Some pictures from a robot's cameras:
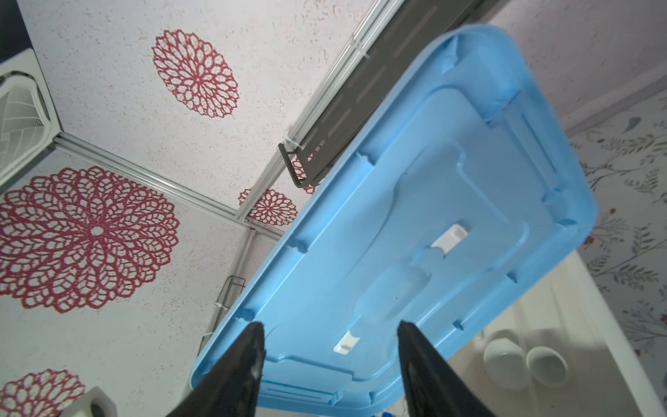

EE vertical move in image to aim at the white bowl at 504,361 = down
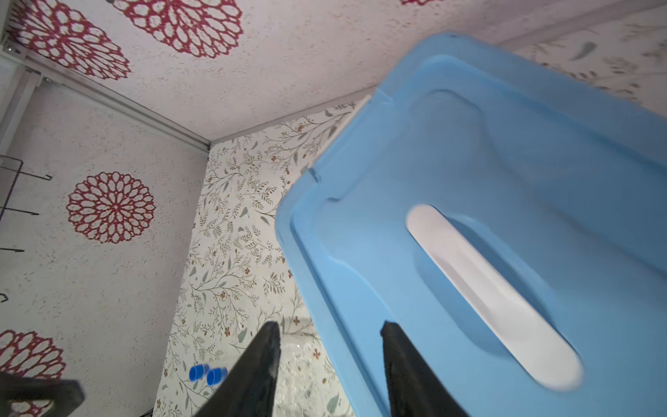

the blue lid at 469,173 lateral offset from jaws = right: 3.8 inches
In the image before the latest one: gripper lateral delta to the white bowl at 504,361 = right: 11.3 inches
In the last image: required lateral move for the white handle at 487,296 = right
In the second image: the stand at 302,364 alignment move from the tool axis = left: 1.8 inches, down: 12.5 inches
